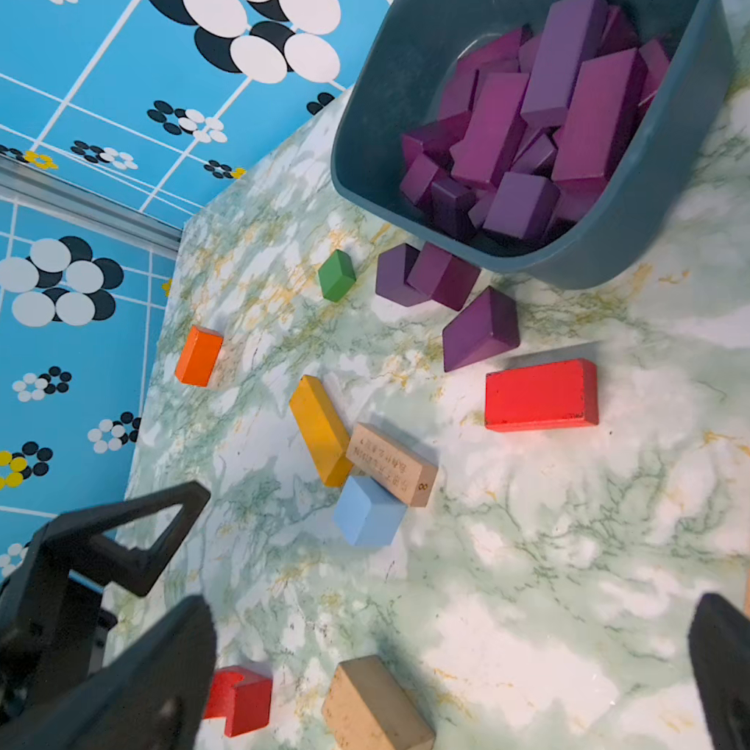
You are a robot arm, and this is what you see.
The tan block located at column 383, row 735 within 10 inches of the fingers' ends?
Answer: Yes.
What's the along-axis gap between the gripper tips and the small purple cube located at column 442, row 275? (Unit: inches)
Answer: 8.9 inches or so.
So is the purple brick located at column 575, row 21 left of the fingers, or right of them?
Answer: The purple brick located at column 575, row 21? right.
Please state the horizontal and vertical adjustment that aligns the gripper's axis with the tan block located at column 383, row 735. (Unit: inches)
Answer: To line the gripper up with the tan block located at column 383, row 735 in its own frame, it should move 1.1 inches to the left and 7.3 inches down.
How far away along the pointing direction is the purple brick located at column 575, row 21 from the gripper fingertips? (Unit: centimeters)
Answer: 23.2 centimeters ahead.
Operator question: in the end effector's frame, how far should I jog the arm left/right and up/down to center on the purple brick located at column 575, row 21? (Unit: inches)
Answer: Go 2.6 inches to the right and 4.4 inches up.
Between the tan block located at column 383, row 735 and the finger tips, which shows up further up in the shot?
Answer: The finger tips are further up in the shot.
